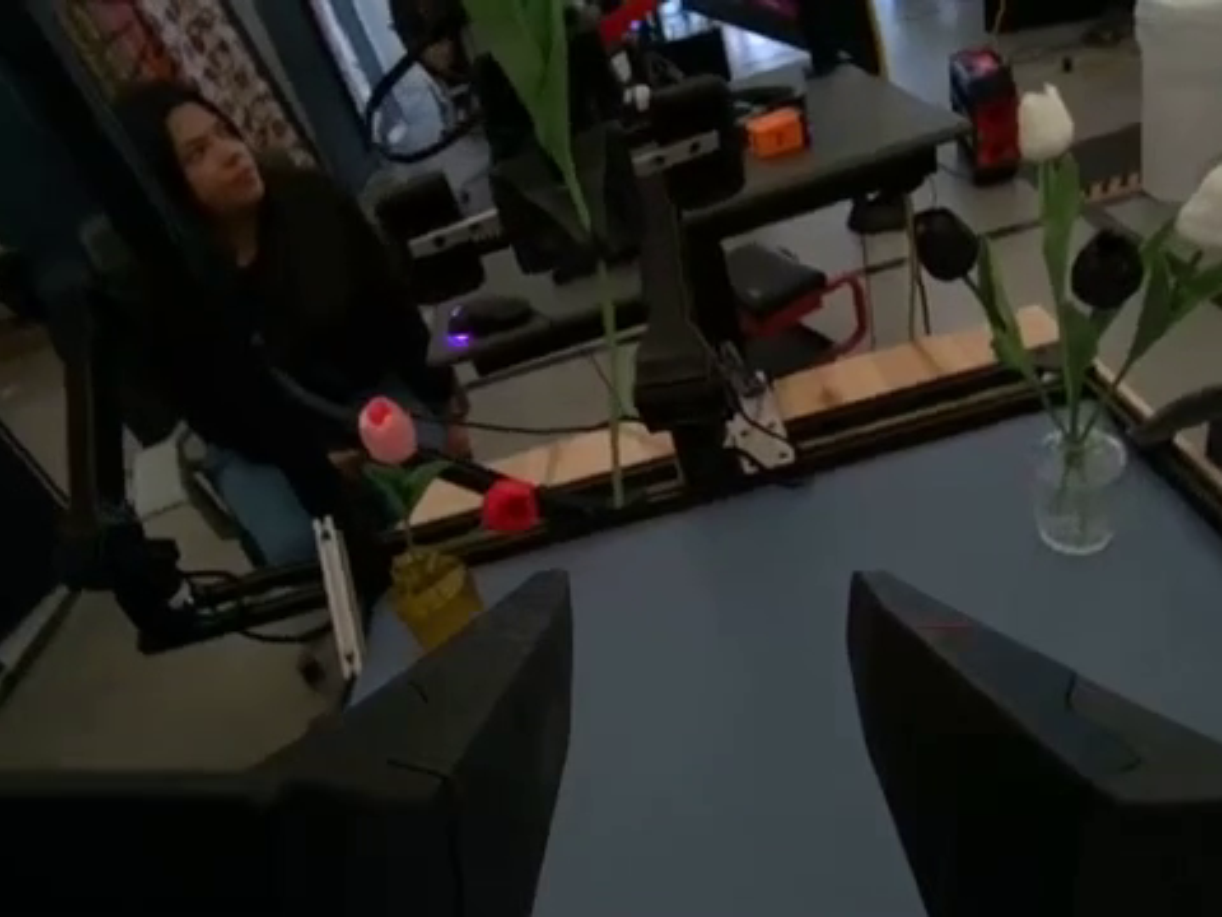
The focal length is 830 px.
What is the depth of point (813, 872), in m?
0.51
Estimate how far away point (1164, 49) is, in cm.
240.9
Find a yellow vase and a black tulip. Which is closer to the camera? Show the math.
Yellow vase: pixel (436, 599), depth ≈ 70.8 cm
Black tulip: pixel (1108, 271), depth ≈ 42.3 cm
Compare the depths: 42.3 < 70.8
Answer: black tulip
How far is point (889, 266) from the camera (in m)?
2.78
